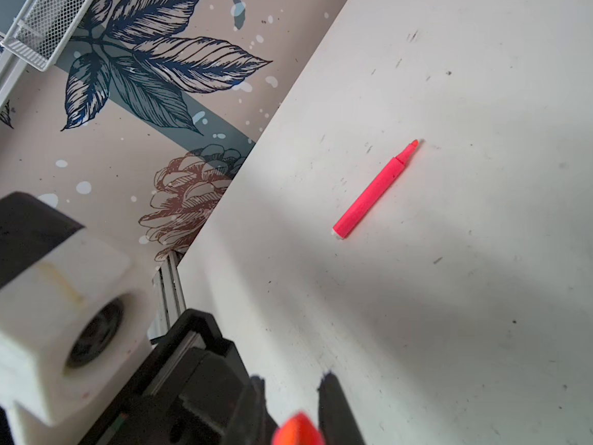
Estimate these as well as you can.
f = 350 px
<question>Please determine whether the point at (142, 433) is closer to the camera than the point at (379, 136).
A. Yes
B. No</question>
<answer>A</answer>
<question>Please determine whether the point at (188, 343) is closer to the camera than the point at (453, 279).
A. No
B. Yes</question>
<answer>B</answer>
<question>Please determine whether the point at (129, 299) is closer to the camera than the point at (223, 188).
A. No
B. Yes</question>
<answer>B</answer>
